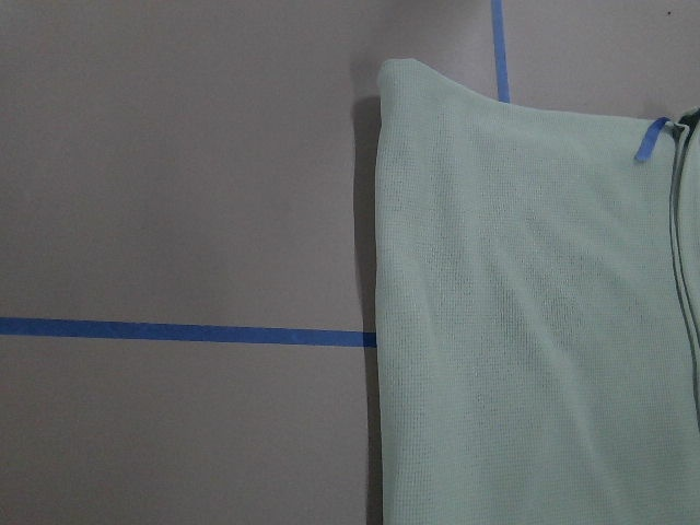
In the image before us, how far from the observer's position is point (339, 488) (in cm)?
30.9

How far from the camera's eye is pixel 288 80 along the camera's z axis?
0.37 metres

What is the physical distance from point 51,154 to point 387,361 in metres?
0.25

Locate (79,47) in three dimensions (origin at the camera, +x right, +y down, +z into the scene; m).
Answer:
(-0.183, -0.147, 0.341)

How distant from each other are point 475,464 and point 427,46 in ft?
1.03

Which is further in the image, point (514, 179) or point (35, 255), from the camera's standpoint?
point (514, 179)

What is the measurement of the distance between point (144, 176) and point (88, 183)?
34mm

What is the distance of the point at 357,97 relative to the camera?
0.38m

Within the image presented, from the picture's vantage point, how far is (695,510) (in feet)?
1.17

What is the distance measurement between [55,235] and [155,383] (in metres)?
0.11

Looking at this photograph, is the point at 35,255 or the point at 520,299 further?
the point at 520,299

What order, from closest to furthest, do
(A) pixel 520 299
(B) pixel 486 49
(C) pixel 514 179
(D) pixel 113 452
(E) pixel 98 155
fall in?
(D) pixel 113 452, (E) pixel 98 155, (A) pixel 520 299, (C) pixel 514 179, (B) pixel 486 49

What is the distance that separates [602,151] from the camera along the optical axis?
41.8 cm

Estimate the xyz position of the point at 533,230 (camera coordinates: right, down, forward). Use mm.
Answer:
(138, -27, 383)

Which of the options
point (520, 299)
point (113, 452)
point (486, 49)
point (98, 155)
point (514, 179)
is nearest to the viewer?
point (113, 452)

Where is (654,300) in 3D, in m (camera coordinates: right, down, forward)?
(0.234, 0.027, 0.391)

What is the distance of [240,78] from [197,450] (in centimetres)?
25.0

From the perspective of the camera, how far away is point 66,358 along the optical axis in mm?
293

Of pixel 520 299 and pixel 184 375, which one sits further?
pixel 520 299

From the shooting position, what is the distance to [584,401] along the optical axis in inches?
14.03

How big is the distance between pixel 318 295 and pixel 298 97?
0.481ft

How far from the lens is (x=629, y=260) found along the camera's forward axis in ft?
1.30

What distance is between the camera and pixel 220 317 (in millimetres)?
318
